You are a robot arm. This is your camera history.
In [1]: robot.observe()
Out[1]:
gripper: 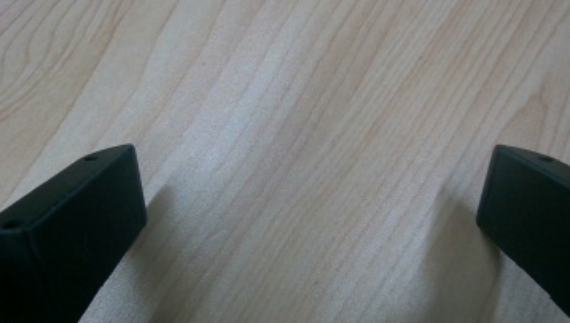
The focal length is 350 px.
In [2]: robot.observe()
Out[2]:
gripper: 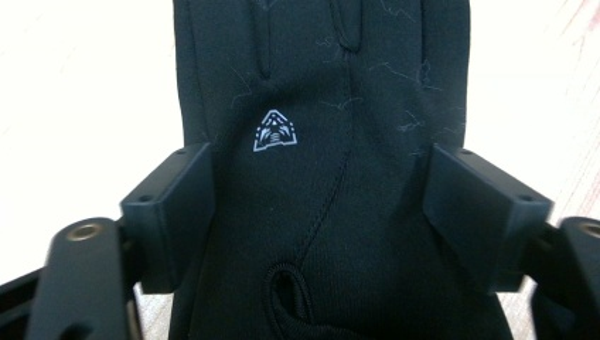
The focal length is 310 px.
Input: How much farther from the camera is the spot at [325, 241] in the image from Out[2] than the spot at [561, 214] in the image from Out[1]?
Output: 3.0 cm
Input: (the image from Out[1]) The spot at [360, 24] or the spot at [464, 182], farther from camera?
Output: the spot at [360, 24]
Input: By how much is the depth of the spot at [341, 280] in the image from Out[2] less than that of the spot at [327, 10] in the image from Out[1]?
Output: 3.5 cm
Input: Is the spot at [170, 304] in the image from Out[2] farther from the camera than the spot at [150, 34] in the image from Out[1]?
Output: no
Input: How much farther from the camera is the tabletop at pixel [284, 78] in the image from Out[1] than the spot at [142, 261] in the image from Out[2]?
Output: 4.3 cm
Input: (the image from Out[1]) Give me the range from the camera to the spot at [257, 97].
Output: about 11.1 cm
